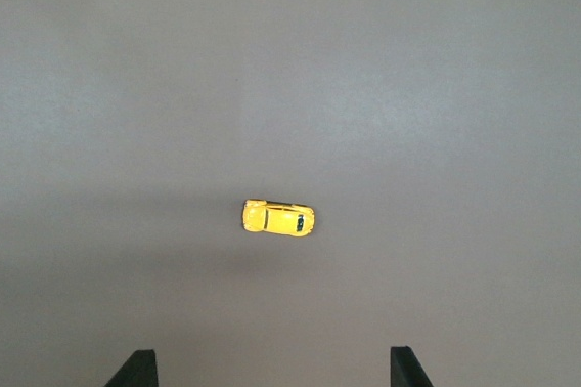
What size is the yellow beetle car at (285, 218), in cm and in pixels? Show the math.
True span ≈ 10.5 cm
Edges: (242, 214), (314, 222)
Span in the image = √((314 − 242)² + (222 − 214)²) = 72 px
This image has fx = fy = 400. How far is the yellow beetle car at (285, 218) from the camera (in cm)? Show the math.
Distance = focal length × true span ÷ span in the image = 400 × 10.5 ÷ 72 = 58.3 cm
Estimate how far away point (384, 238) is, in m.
0.605
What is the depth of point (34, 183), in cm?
60.4
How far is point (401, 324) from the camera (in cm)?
62.5
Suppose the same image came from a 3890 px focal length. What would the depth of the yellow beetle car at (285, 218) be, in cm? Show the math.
Distance = focal length × true span ÷ span in the image = 3890 × 10.5 ÷ 72 = 567.3 cm
